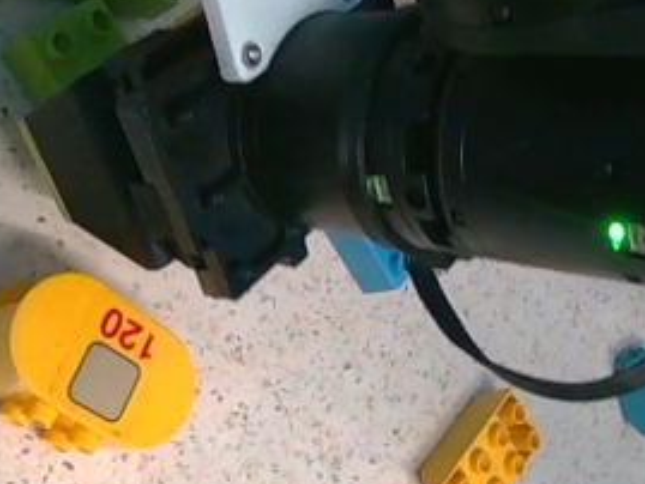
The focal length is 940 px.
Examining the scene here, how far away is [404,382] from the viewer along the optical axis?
0.394 metres

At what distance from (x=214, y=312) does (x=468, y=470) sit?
0.430ft

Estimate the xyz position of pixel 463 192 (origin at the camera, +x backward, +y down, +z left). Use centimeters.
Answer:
(-19.1, -1.0, -2.9)

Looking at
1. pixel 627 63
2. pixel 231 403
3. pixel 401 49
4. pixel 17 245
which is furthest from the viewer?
pixel 231 403

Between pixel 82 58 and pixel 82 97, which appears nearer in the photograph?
pixel 82 97

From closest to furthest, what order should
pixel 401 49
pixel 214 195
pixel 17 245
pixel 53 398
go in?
pixel 401 49, pixel 214 195, pixel 53 398, pixel 17 245

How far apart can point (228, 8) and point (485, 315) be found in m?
0.257

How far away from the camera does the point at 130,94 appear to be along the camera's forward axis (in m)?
0.212

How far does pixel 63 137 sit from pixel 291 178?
69 millimetres

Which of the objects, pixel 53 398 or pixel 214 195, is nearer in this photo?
pixel 214 195

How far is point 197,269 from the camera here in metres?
0.240

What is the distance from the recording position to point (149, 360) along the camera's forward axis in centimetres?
27.9

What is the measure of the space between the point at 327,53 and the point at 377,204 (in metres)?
0.037

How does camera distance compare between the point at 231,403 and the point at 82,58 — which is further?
the point at 231,403

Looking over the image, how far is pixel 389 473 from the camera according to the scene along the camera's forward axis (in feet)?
1.250

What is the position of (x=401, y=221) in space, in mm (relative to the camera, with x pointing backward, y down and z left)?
(-207, -4, -17)

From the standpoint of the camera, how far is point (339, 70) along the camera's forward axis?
20.9 centimetres

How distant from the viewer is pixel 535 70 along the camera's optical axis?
180 millimetres

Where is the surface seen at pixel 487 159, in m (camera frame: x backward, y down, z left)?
(-0.185, -0.016, -0.033)

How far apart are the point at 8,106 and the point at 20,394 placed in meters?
0.092

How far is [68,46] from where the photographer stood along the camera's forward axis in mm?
290

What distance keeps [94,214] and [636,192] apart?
156 millimetres

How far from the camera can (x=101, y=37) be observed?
0.967 feet
